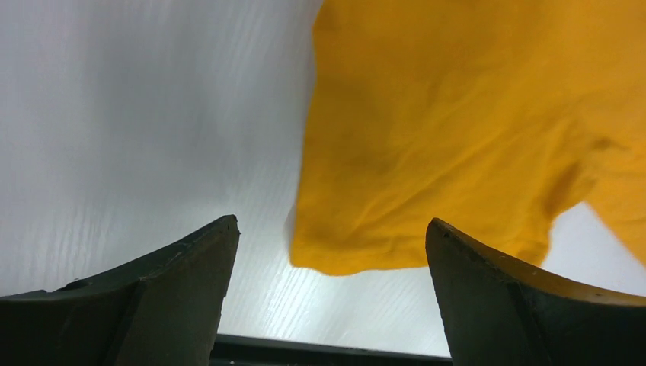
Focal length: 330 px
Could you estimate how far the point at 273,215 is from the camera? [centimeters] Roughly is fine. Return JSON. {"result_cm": 17}
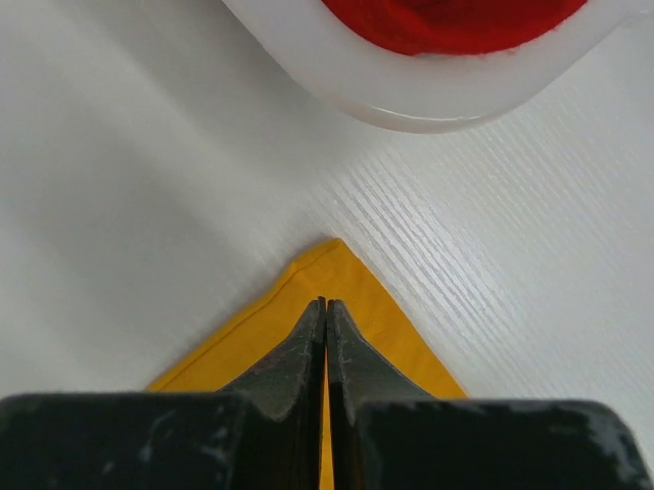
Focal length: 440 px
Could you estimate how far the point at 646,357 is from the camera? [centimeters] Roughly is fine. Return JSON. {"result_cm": 21}
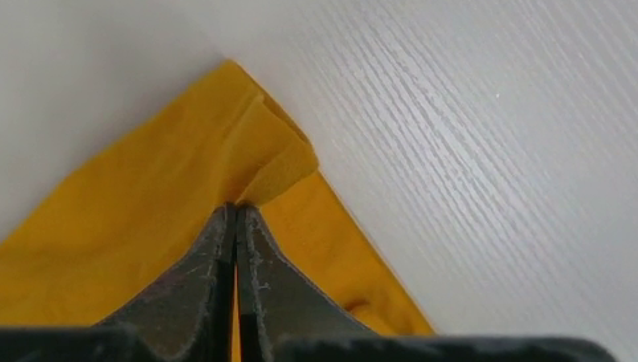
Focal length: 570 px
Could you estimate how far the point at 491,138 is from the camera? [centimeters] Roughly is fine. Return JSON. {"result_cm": 23}
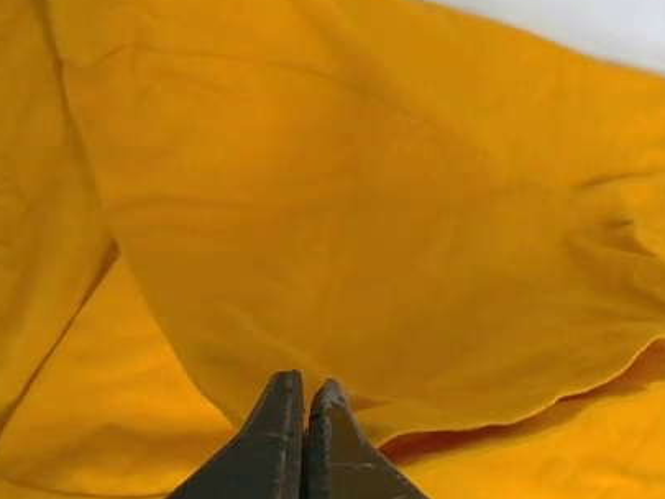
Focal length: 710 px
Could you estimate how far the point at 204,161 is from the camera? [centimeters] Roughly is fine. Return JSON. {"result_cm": 25}
